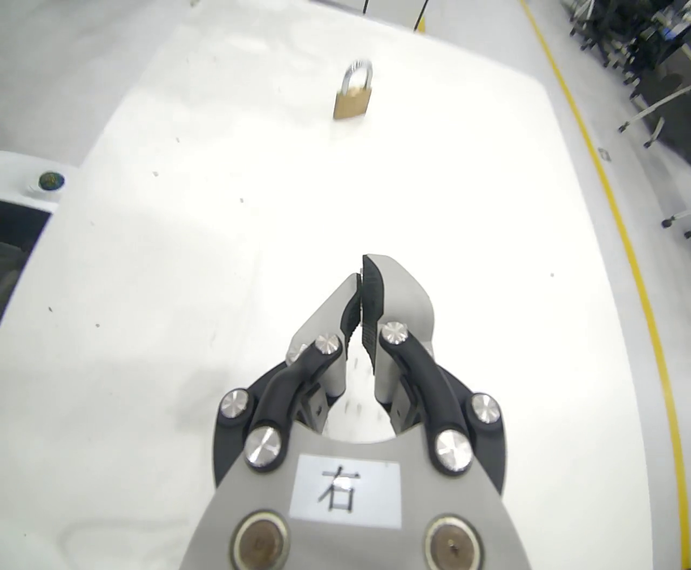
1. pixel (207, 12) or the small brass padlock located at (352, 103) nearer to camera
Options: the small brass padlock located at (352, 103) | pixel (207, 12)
the small brass padlock located at (352, 103)
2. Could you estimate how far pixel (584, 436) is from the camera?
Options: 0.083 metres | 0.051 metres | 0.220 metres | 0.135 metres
0.220 metres
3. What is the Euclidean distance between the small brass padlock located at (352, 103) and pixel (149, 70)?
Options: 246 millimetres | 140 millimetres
246 millimetres
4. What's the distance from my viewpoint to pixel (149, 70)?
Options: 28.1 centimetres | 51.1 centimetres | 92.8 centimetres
28.1 centimetres
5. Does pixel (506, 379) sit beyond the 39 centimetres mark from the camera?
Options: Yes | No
No
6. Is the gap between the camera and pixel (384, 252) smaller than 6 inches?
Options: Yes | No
No
